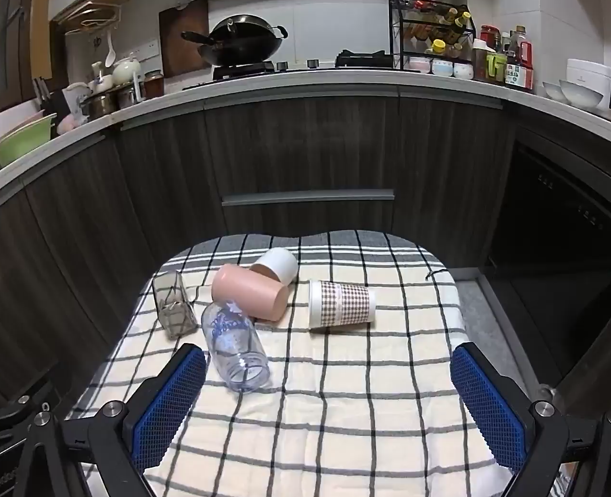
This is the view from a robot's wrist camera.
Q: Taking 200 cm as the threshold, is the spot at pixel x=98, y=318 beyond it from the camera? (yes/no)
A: No
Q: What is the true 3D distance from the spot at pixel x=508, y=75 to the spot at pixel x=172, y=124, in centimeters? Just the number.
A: 115.3
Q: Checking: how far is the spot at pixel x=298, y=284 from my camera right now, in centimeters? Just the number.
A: 52.0
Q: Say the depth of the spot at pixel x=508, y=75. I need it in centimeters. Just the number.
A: 70.7
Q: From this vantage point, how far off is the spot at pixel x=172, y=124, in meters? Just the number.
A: 0.846
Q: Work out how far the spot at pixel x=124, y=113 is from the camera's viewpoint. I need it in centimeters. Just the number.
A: 79.3
